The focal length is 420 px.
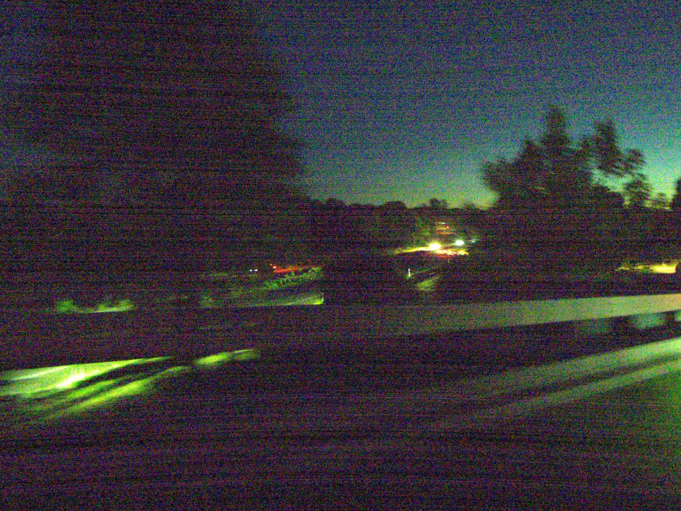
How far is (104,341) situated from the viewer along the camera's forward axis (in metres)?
26.0

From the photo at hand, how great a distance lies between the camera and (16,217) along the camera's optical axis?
33.9 ft

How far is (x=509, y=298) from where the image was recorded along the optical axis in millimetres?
11494

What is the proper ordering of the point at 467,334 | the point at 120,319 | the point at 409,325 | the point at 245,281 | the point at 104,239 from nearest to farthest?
the point at 467,334, the point at 104,239, the point at 409,325, the point at 245,281, the point at 120,319

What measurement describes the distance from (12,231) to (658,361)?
1289 centimetres

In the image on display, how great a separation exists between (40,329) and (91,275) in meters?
19.3

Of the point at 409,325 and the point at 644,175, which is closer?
the point at 644,175

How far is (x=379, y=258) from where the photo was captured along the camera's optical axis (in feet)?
77.2

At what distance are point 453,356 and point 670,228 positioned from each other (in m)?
71.3

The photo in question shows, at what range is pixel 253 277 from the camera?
18574 mm

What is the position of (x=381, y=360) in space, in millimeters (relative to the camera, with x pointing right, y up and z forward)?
(244, -592, 2441)

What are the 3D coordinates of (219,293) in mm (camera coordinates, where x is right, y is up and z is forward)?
(-5164, -1565, 17943)

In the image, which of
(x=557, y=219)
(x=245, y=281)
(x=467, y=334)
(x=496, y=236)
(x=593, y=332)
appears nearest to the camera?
(x=467, y=334)

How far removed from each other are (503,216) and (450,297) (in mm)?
12720

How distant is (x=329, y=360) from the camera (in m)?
2.26

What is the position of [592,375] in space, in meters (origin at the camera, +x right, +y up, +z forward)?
(2.26, -1.03, 3.71)

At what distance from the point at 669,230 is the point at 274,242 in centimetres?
6255

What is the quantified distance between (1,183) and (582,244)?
15776mm

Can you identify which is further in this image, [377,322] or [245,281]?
[245,281]

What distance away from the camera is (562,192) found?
10.9 m

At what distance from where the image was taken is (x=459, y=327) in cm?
2415

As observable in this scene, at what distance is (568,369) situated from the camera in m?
4.71

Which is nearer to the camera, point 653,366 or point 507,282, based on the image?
point 653,366
